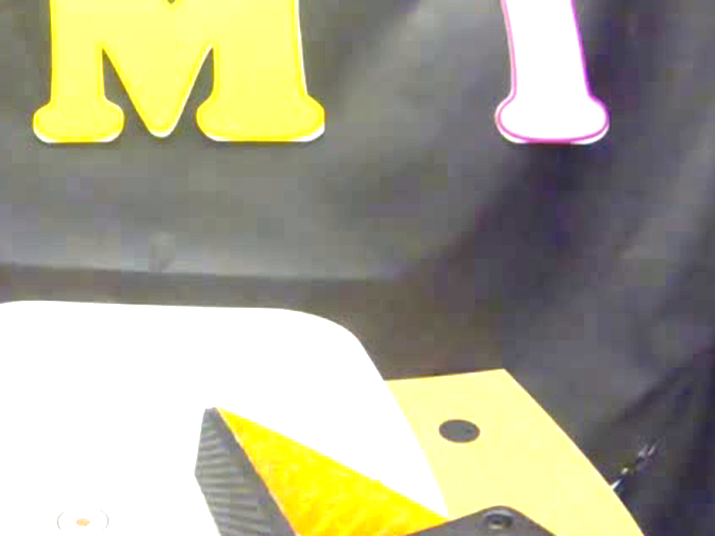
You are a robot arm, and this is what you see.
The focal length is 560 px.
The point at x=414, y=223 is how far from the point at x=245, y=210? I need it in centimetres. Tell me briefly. Around 21.0cm, point to point.
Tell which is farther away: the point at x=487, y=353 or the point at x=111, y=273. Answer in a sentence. The point at x=487, y=353 is farther.
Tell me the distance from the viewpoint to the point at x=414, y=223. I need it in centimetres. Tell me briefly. Somewhere near 67.3cm.
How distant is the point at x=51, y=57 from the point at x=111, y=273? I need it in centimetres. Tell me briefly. About 32.0cm, straight-line.
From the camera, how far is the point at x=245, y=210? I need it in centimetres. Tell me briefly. Maybe 63.2cm.
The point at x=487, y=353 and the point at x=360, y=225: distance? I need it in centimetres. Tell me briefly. Estimated: 29.6cm.
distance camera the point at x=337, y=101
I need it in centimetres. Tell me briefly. 61.4cm, roughly.
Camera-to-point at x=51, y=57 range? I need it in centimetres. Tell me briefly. Estimated at 52.6cm.
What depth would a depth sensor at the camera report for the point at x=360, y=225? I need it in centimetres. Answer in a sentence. It's 66.2cm away.
